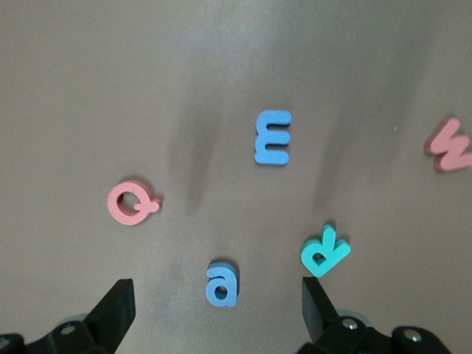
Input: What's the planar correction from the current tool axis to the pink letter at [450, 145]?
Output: 157 millimetres to the right / 78 millimetres up
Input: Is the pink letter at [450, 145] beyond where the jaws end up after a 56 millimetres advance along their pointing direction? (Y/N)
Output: N
